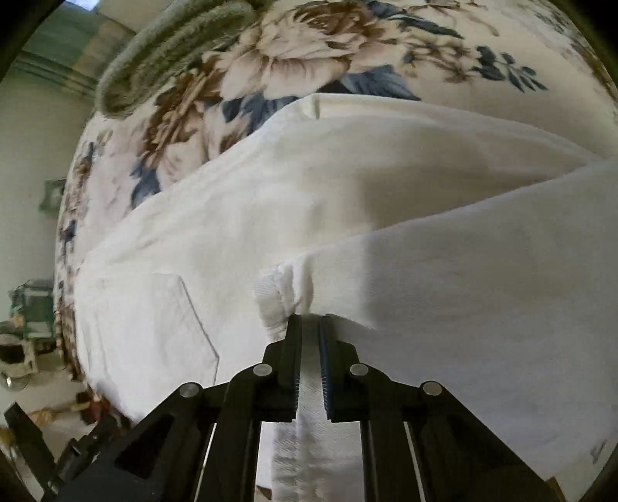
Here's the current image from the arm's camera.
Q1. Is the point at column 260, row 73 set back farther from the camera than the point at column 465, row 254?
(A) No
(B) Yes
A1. B

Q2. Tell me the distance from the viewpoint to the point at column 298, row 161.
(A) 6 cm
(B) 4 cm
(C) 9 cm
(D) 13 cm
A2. D

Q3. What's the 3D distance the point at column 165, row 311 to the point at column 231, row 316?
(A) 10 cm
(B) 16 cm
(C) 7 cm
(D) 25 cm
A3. C

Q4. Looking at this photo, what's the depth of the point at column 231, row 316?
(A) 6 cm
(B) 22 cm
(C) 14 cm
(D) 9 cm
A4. C

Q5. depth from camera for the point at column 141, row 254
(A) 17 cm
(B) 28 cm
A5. A

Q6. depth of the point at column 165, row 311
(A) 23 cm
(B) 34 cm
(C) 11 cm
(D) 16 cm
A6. D

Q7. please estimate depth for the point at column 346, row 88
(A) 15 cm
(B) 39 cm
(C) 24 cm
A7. A

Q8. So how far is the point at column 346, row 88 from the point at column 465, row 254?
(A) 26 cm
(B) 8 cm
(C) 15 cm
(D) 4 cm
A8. C

